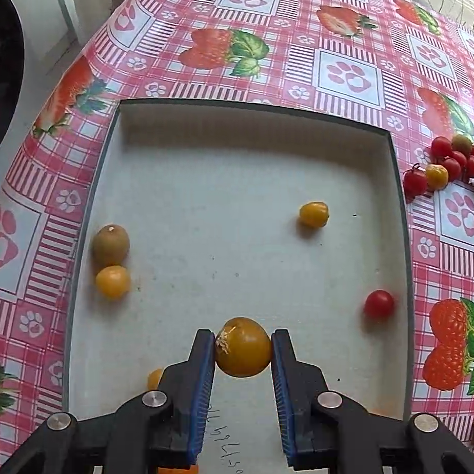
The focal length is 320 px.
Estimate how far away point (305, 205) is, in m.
0.215
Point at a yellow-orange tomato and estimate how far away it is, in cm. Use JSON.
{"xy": [113, 280], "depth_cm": 18.6}
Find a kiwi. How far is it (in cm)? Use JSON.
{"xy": [110, 243], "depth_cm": 18.9}
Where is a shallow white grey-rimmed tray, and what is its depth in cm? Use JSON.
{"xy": [207, 185], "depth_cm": 22.7}
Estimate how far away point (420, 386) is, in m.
0.205
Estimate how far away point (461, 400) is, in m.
0.203
